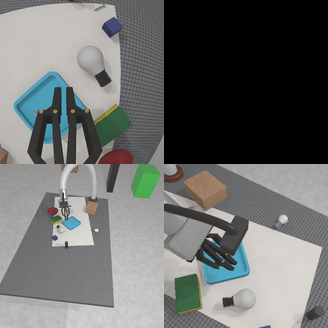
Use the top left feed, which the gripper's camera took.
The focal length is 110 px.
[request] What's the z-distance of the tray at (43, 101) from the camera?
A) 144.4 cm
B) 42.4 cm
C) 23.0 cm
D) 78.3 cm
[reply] C
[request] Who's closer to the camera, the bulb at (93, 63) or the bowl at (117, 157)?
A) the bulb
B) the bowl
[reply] A
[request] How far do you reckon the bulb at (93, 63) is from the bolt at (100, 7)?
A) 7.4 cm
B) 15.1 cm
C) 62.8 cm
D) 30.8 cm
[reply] B
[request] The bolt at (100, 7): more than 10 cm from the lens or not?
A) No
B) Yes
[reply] B
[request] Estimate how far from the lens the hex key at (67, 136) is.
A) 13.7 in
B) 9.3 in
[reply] B
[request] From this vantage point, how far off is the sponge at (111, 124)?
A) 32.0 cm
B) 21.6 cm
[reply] B
